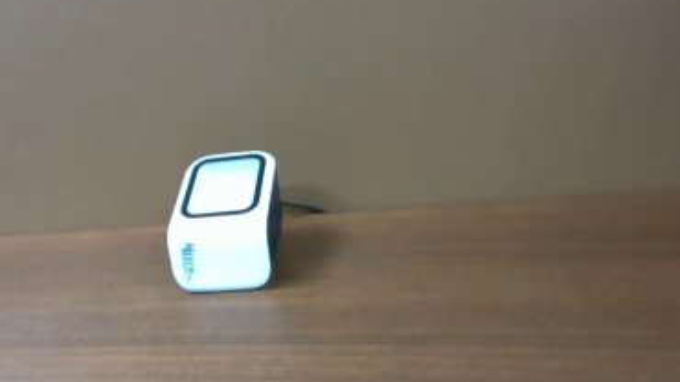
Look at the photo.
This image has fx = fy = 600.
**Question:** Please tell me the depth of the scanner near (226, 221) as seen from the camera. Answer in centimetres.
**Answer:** approx. 50 cm

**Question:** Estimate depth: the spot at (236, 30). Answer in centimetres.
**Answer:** approx. 58 cm

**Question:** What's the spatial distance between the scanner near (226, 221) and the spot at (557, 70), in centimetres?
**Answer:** approx. 33 cm

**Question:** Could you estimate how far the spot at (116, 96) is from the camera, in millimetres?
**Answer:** approx. 616 mm

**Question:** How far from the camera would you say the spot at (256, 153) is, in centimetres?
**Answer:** approx. 57 cm

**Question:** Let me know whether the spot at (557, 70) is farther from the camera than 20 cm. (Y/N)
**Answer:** Y

